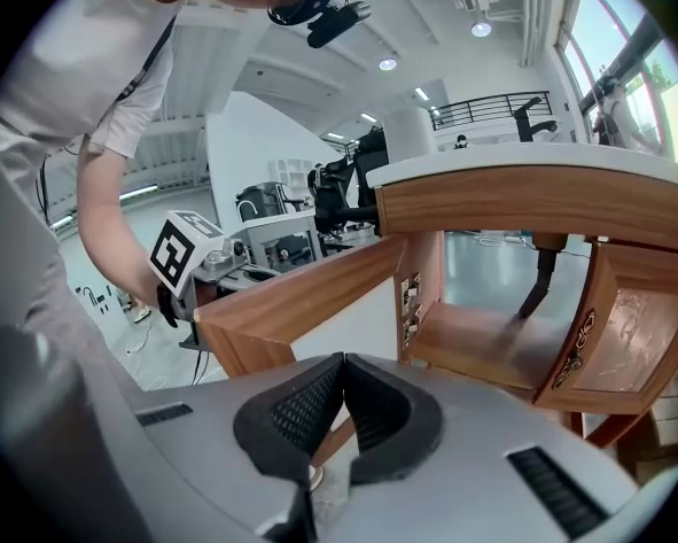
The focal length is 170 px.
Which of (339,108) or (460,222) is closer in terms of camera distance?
(460,222)

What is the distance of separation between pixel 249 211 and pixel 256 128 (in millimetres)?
2529

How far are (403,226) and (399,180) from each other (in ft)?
0.223

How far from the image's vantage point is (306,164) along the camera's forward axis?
387.6cm

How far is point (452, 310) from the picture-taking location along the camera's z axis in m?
0.429

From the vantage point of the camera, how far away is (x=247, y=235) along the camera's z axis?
2.629ft

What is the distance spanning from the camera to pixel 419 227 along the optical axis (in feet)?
0.748

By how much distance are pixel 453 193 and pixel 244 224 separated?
2.902ft

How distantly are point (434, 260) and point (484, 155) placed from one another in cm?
33.6

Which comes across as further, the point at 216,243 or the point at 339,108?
the point at 339,108

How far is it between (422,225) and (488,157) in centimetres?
12.0

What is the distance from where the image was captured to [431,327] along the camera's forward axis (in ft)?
1.296

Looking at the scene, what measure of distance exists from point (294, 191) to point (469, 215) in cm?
413.1

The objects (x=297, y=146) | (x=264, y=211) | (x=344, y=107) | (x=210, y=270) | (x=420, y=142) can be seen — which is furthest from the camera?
(x=344, y=107)

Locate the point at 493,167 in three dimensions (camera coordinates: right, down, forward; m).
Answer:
(0.177, -0.120, 0.139)

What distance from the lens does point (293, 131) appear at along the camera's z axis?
3.548m

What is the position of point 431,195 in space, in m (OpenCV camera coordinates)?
(0.123, -0.100, 0.201)

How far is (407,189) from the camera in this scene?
8.71 inches

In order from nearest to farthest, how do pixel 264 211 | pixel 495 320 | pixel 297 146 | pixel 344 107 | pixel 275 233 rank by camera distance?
1. pixel 495 320
2. pixel 275 233
3. pixel 264 211
4. pixel 297 146
5. pixel 344 107

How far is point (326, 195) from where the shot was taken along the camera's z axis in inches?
56.86

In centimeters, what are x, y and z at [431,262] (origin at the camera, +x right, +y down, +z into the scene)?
(24.6, -2.4, 42.4)

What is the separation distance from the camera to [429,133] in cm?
21.2
